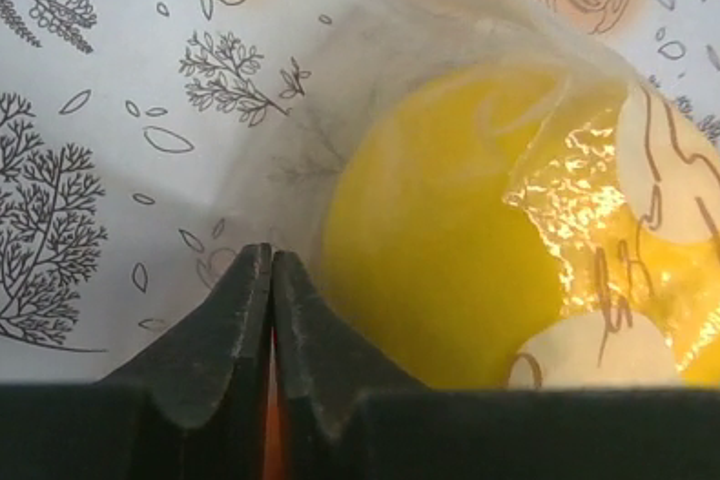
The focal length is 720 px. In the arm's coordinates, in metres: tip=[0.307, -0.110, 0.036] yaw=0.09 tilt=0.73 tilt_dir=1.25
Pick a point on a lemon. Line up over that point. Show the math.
Lemon: pixel (533, 227)
Spot straight below the gripper: (244, 240)
Gap right in the picture ≈ 0.030 m
Gap up in the picture ≈ 0.017 m
Picture right, in the arm's axes = (cos(yaw), sin(yaw)) = (cos(0.09), sin(0.09)) = (0.996, 0.090)
Picture up, in the arm's axes = (-sin(yaw), cos(yaw)) = (-0.090, 0.996)
Move = gap right × picture right + gap up × picture up = 0.030 × (0.996, 0.090) + 0.017 × (-0.090, 0.996) = (0.028, 0.020) m
New position = tip + move = (0.307, -0.110) + (0.028, 0.020) = (0.335, -0.090) m
Length of the move = √(0.028² + 0.020²) = 0.034 m
Lined up before the move (within 0.02 m)? 0.034 ≥ 0.02, so no
